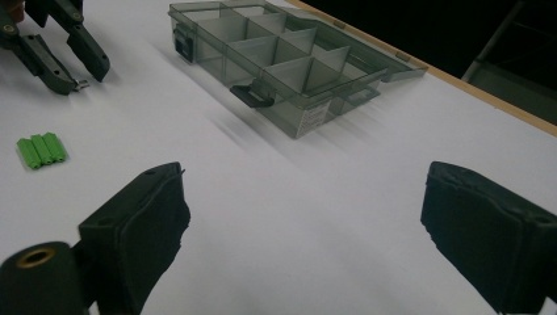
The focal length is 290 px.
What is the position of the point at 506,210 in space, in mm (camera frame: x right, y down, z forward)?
(50, 12, 62)

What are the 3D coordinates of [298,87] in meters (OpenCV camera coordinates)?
(0.020, -0.068, 0.279)

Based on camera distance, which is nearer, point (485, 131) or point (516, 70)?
point (485, 131)

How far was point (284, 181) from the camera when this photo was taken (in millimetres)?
203

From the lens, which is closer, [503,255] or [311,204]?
[503,255]

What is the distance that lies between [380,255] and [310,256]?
0.045 m

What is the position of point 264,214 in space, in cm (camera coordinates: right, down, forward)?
(-0.8, 3.6, 17.9)

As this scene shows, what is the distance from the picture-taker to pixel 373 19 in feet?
5.039

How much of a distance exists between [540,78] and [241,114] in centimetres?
172.0

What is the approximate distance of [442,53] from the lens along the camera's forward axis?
1552 mm

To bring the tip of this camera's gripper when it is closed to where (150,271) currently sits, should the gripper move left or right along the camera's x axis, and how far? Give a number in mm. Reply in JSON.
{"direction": "left", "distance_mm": 40}

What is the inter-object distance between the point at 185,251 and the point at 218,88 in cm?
16.8

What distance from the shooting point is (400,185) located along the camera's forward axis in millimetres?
223

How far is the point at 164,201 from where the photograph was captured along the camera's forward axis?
3.06 inches

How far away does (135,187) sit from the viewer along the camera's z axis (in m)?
0.075

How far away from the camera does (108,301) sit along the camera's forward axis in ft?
0.201

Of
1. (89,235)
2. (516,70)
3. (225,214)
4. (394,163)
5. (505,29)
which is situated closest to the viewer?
(89,235)

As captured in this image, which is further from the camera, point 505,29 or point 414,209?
point 505,29

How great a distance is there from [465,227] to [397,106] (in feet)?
0.878

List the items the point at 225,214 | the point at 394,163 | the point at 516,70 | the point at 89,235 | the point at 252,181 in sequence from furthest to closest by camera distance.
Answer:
the point at 516,70 → the point at 394,163 → the point at 252,181 → the point at 225,214 → the point at 89,235

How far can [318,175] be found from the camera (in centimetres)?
21.4

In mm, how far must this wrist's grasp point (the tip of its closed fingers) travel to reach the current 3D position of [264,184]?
88

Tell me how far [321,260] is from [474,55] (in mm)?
1675

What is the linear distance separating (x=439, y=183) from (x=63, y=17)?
288 millimetres

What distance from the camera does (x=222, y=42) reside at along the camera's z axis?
0.248m

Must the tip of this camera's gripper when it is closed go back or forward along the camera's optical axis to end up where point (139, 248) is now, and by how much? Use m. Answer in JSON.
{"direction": "back", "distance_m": 0.047}

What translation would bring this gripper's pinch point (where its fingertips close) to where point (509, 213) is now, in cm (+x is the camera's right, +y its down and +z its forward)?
(4.1, 0.5, -5.2)
